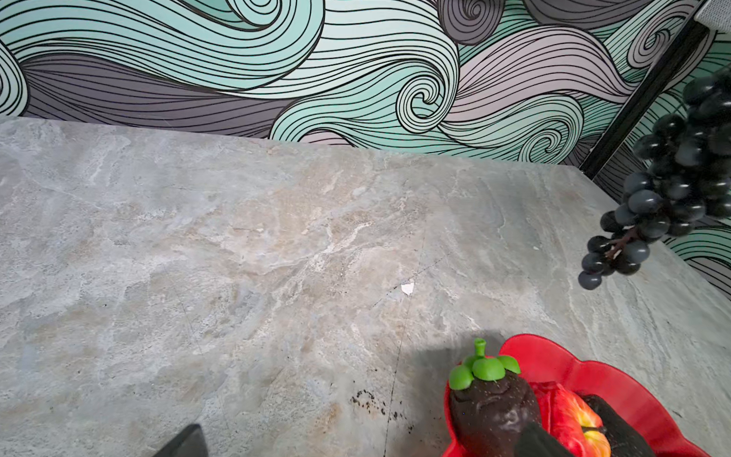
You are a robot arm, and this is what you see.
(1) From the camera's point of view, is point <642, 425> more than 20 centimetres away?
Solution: yes
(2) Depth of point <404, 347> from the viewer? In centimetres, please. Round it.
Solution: 32
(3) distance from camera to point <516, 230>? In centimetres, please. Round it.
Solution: 52
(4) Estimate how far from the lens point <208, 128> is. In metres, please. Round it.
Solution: 0.54
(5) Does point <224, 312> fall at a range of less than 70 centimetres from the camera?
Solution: yes
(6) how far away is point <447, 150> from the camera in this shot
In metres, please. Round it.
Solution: 0.69
